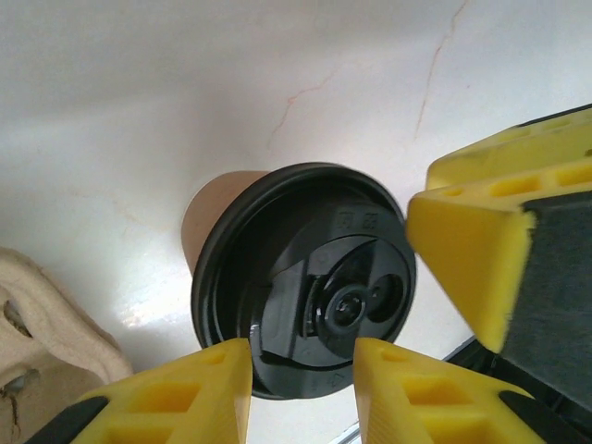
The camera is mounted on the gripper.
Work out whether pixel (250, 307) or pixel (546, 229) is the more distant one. Pixel (250, 307)
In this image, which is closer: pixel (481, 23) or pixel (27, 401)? Pixel (27, 401)
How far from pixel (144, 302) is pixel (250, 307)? 115 millimetres
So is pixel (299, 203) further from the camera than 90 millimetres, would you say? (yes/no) Yes
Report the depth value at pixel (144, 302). 193 millimetres
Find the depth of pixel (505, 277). 73 millimetres
